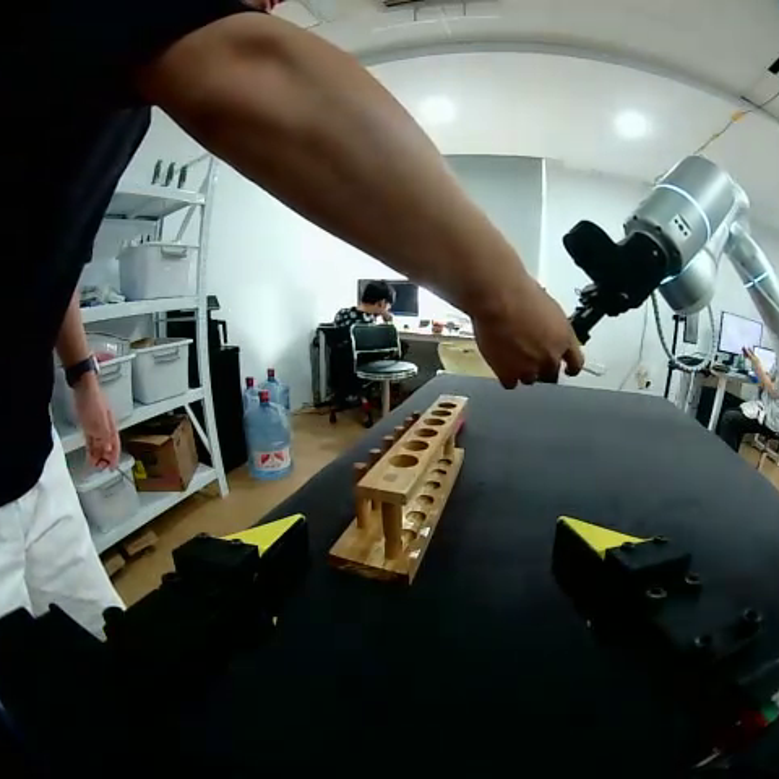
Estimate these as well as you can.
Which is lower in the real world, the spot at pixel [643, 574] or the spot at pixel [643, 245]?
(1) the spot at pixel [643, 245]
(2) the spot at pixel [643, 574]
(2) the spot at pixel [643, 574]
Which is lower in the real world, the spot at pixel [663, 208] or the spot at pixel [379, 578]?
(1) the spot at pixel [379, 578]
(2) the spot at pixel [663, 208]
(1) the spot at pixel [379, 578]
